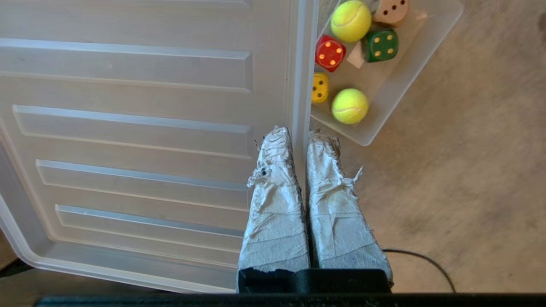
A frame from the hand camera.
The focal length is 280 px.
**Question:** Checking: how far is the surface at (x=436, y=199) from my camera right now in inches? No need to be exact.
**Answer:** About 24 inches

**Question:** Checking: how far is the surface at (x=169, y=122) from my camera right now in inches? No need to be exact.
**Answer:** About 9 inches

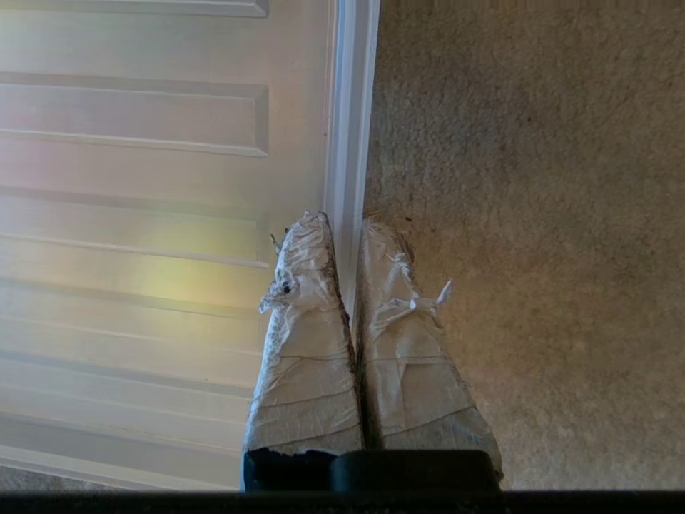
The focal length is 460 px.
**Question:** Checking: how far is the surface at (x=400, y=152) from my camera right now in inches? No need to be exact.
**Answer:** About 8 inches

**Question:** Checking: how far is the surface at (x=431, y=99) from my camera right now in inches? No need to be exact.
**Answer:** About 8 inches

